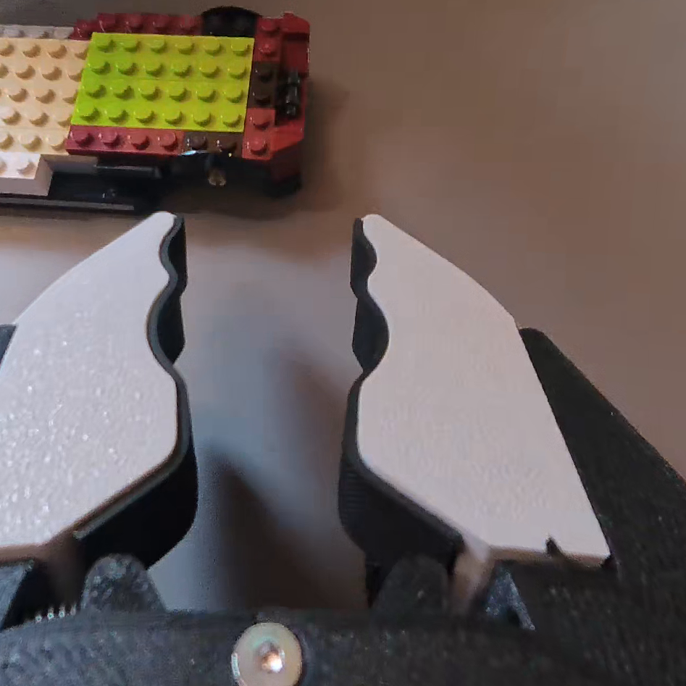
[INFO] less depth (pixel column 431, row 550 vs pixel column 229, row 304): pixel column 431, row 550
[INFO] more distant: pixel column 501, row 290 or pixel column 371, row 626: pixel column 501, row 290
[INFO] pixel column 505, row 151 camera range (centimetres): 18.0
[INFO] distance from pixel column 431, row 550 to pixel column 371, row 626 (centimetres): 1.7
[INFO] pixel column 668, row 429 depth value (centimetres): 16.3
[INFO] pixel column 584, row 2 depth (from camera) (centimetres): 19.6
